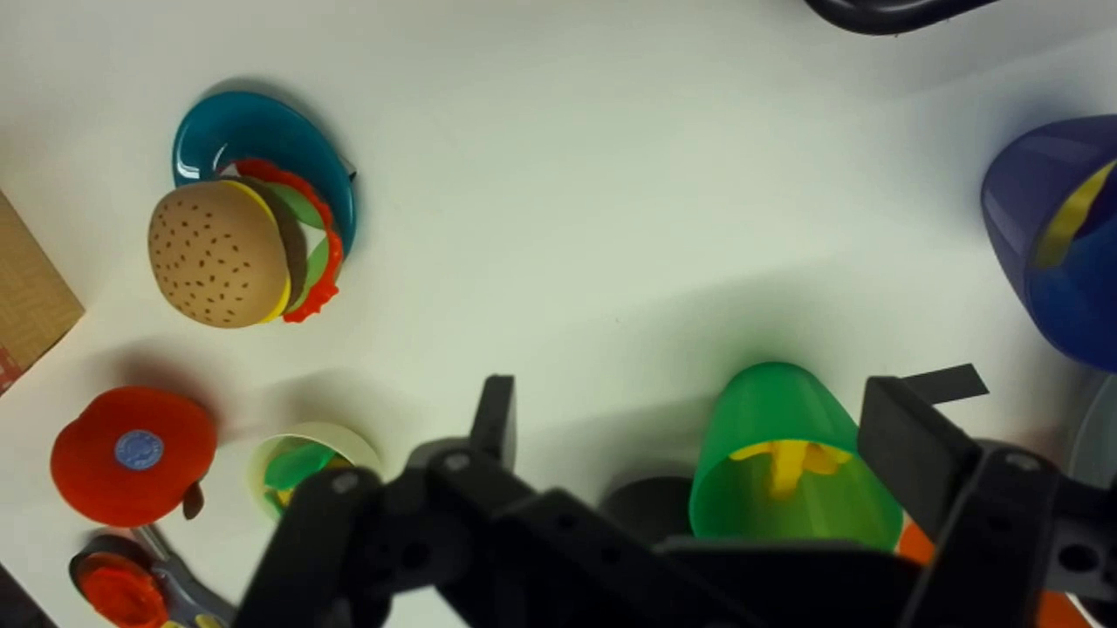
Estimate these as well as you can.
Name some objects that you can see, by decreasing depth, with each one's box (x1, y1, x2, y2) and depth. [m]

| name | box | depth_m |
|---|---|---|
| black round object | [68, 535, 152, 597] | 0.467 |
| red round lid | [77, 553, 168, 628] | 0.466 |
| small white cup | [247, 422, 384, 521] | 0.353 |
| red round lid | [51, 386, 216, 528] | 0.344 |
| black round object | [599, 476, 693, 545] | 0.320 |
| teal plate | [172, 92, 356, 256] | 0.305 |
| yellow plastic toy | [730, 440, 852, 501] | 0.290 |
| black tape strip | [903, 364, 989, 405] | 0.289 |
| green plastic cup | [689, 363, 902, 551] | 0.270 |
| toy hamburger | [147, 159, 343, 328] | 0.265 |
| yellow plastic toy | [1034, 161, 1117, 269] | 0.238 |
| blue plastic cup | [982, 115, 1117, 372] | 0.190 |

